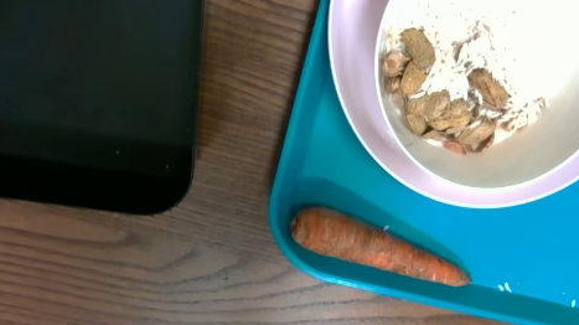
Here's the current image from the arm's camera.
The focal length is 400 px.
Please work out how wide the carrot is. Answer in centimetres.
2.2

